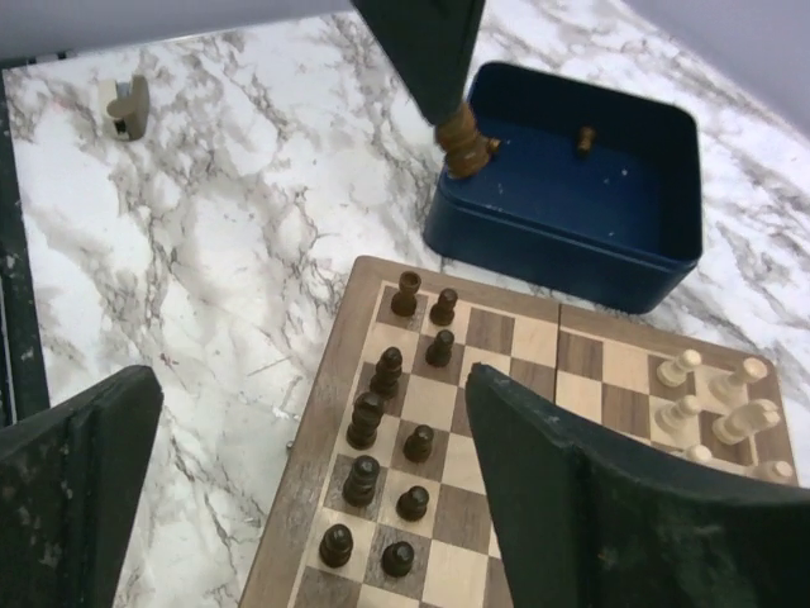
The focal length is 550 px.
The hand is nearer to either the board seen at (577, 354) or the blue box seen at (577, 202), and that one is the board.
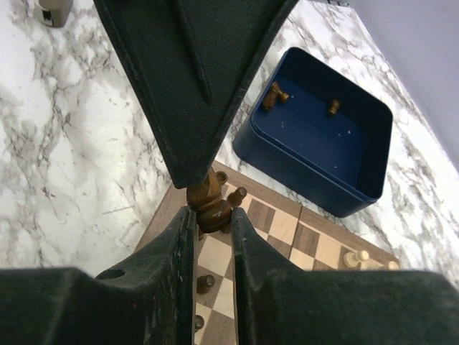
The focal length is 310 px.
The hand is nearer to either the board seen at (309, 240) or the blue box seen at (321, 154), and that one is the board.
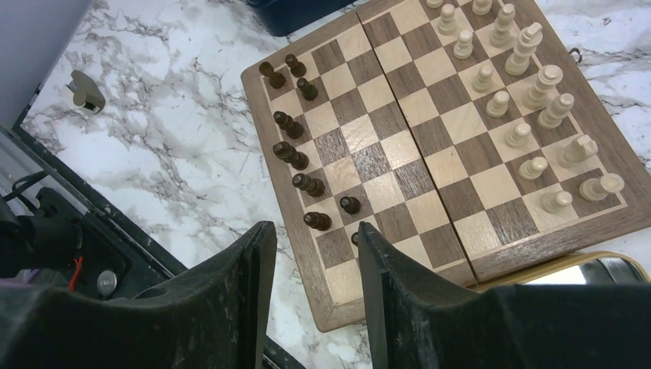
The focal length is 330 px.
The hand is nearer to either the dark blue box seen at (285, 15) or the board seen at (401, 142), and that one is the board.
